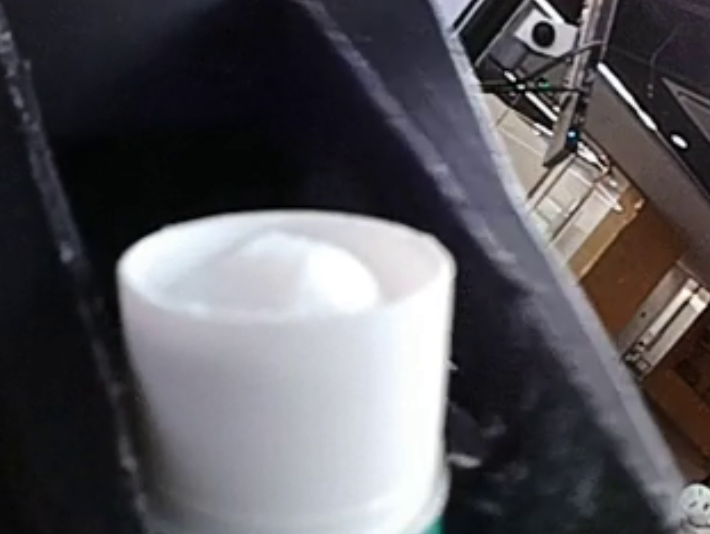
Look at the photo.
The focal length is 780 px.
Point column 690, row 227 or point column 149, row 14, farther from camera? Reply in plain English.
Point column 690, row 227 lies farther out.

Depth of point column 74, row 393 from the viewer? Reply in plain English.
Around 4.8 cm.

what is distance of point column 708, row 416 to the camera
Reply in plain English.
Depth: 544.0 cm.

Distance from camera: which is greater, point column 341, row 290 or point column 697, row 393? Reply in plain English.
I think point column 697, row 393.

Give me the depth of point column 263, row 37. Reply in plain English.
About 9.7 cm.

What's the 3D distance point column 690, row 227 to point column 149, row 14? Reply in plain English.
Looks like 643.2 cm.

